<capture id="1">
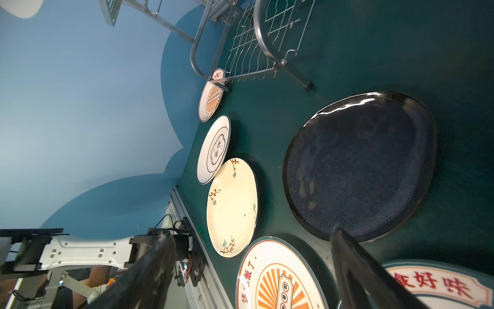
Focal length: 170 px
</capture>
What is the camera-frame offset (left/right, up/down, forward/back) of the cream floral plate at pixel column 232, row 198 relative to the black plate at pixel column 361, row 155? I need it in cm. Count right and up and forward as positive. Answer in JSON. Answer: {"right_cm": -17.9, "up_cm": -11.0, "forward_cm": 19.0}
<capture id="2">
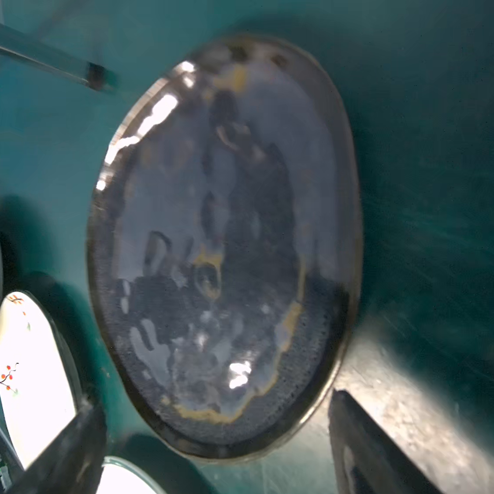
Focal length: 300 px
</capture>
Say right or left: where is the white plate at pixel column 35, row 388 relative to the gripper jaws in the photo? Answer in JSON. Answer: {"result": "left"}
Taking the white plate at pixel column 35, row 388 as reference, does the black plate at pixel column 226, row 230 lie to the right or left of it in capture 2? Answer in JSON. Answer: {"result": "right"}
